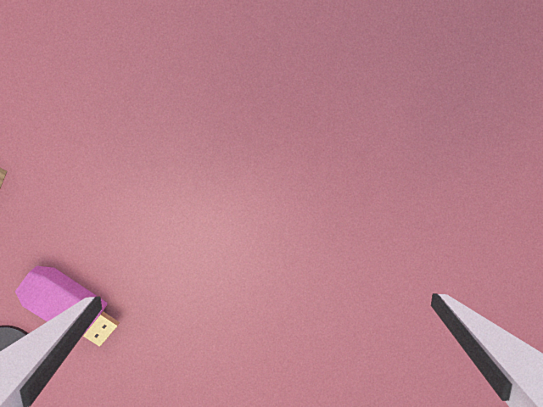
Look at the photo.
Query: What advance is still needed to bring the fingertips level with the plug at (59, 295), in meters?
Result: 0.048 m
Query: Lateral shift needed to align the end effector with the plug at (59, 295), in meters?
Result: left 0.086 m
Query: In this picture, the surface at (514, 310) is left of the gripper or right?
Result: right
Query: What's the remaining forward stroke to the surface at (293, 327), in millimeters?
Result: 57 mm
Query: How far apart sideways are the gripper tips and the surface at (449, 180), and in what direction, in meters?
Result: right 0.073 m
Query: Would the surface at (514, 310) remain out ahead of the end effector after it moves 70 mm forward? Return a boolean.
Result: false
